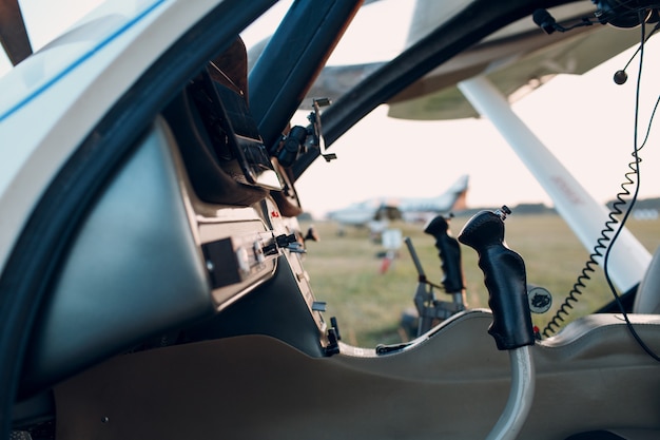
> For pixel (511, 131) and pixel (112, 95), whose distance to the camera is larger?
pixel (511, 131)
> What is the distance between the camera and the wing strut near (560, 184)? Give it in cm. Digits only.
369
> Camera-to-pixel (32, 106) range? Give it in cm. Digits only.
141
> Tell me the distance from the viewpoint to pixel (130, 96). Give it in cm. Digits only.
140
